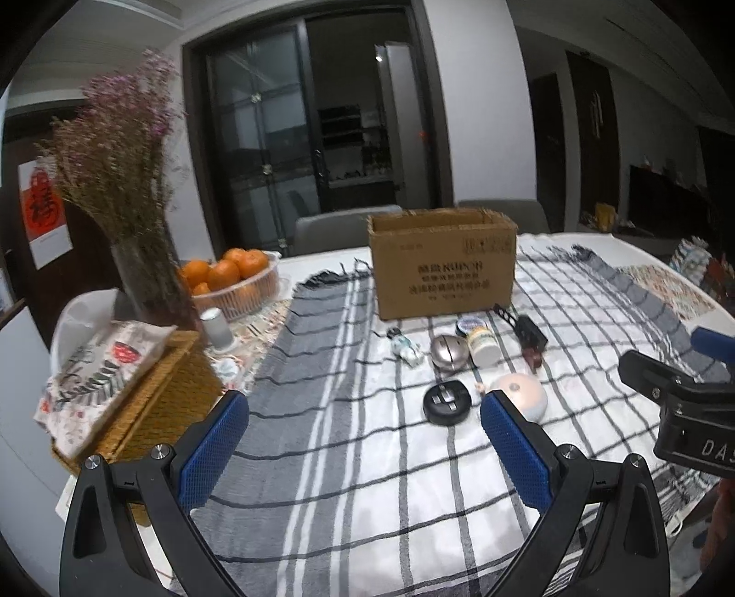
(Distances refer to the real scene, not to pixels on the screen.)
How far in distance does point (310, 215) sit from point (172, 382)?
158.6 centimetres

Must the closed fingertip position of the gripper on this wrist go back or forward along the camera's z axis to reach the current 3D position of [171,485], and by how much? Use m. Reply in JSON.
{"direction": "back", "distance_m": 0.078}

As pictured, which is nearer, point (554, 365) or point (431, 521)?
point (431, 521)

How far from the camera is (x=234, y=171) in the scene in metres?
1.522

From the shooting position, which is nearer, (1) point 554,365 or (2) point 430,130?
(1) point 554,365

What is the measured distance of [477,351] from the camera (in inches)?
12.88

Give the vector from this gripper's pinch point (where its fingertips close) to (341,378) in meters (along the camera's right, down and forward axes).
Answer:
(-0.030, 0.051, 0.233)

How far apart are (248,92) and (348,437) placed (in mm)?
1915

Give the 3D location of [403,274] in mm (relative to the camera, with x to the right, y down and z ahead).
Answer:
(58, -57, 418)

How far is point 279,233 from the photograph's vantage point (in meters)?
1.740

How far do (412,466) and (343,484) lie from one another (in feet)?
0.223

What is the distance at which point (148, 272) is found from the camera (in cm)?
35.8

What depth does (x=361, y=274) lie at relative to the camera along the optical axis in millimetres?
655

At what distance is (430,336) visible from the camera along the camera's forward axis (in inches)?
16.38

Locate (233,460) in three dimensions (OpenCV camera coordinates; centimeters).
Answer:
(-14.4, 16.2, 25.6)

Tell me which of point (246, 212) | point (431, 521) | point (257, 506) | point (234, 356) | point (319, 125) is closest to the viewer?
point (431, 521)

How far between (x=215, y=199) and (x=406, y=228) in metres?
1.616

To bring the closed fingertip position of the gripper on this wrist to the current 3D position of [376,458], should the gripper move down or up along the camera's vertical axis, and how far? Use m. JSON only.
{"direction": "down", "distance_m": 0.109}

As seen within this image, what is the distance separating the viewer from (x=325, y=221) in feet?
2.791

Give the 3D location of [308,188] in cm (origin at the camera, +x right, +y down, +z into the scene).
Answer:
(-34.4, -76.0, 159.9)

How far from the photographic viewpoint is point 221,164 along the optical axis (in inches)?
58.47

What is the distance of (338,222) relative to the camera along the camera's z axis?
2.792ft

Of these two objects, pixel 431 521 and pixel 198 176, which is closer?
pixel 431 521

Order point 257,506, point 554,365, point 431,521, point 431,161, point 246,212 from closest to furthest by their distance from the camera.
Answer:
point 431,521, point 257,506, point 554,365, point 431,161, point 246,212

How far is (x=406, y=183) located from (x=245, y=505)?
6.053 feet

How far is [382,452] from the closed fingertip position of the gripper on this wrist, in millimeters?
166

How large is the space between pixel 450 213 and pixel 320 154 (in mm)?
1298
